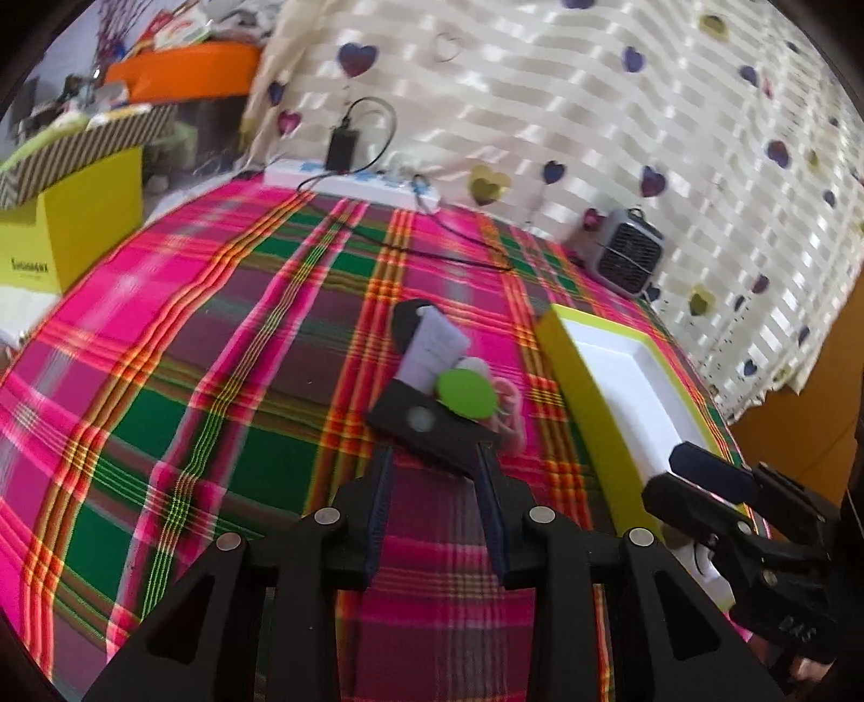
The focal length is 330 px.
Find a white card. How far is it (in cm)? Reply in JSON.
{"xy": [439, 344], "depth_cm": 19.9}
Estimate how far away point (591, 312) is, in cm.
38.1
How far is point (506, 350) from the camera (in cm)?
25.9
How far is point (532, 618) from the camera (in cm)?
11.9
